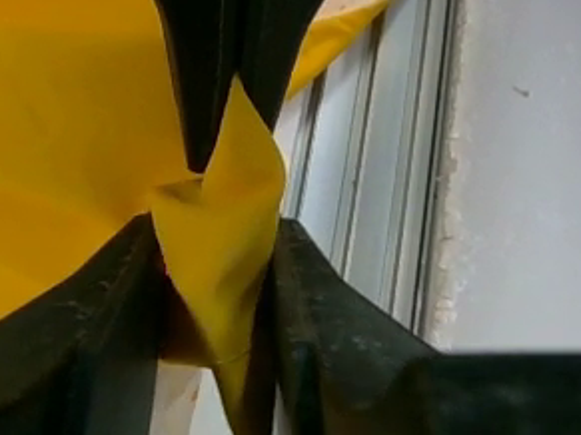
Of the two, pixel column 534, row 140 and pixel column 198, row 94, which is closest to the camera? pixel column 198, row 94
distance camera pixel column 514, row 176 425 mm
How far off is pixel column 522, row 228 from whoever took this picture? 420 mm
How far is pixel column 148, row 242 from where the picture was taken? 132 mm
